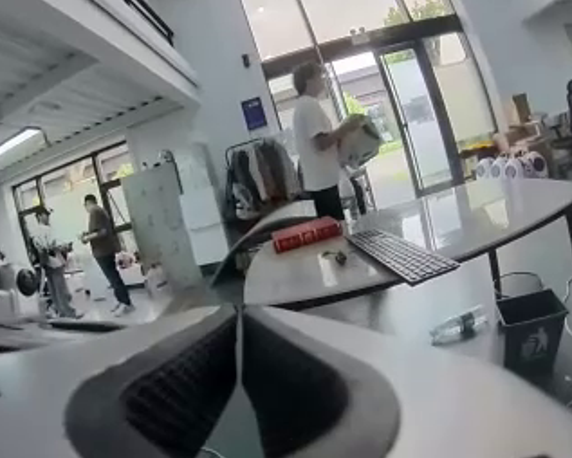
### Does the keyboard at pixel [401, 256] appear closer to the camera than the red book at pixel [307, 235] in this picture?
yep

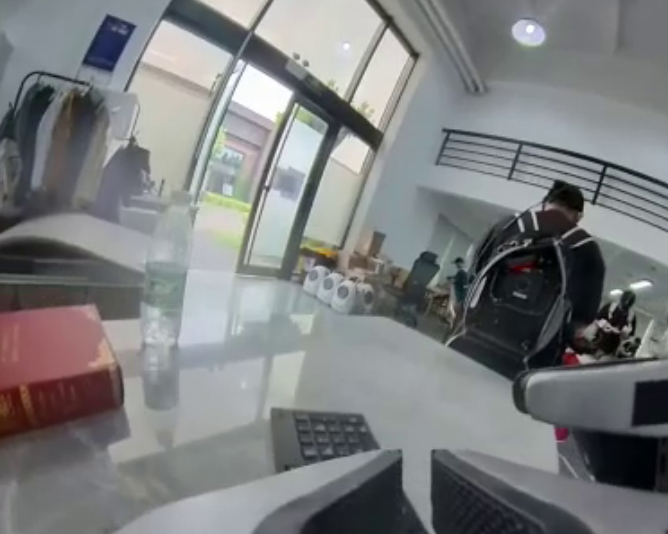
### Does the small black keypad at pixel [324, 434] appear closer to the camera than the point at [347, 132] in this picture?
yep

